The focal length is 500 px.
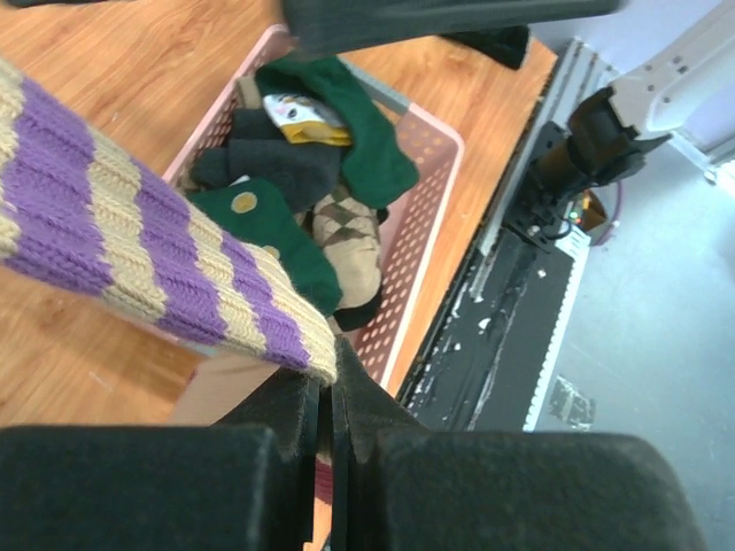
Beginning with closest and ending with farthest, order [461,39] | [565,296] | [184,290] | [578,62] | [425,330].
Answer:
[184,290]
[425,330]
[565,296]
[461,39]
[578,62]

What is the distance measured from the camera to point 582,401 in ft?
1.78

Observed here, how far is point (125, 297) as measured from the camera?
2.93 inches

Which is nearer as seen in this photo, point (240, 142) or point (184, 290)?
point (184, 290)

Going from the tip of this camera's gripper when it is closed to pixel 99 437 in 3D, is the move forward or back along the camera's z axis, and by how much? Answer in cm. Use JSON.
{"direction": "back", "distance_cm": 11.6}

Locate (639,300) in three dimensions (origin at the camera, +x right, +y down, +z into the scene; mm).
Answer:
(338, 31, 641)

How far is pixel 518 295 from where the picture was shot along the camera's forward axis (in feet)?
1.82

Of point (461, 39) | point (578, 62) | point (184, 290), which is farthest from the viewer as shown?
point (578, 62)

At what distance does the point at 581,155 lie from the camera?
0.56 meters

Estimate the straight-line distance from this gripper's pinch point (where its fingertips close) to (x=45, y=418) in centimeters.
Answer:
29.3

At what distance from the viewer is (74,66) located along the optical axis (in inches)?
16.88

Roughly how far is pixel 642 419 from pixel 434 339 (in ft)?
0.89

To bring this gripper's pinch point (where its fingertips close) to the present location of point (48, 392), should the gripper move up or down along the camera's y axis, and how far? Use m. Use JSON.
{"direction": "down", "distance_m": 0.064}

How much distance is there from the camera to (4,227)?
0.06 metres

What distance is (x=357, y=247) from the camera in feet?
1.22

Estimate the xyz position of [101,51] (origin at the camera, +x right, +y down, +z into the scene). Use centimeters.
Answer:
(-24.9, -21.0, 44.6)

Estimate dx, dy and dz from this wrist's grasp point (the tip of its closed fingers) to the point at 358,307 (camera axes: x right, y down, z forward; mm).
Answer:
(4, 5, 246)

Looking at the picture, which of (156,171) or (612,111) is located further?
(612,111)

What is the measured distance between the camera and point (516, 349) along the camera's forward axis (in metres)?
0.53

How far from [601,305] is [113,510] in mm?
647

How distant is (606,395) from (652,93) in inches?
12.28

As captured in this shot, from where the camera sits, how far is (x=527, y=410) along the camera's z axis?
0.51m

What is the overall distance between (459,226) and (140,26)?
38.7cm

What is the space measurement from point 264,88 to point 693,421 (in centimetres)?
60.5

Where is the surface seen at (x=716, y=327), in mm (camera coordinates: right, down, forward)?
(462, 70, 688)

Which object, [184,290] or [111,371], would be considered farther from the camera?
[111,371]

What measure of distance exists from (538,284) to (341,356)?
49.5 centimetres
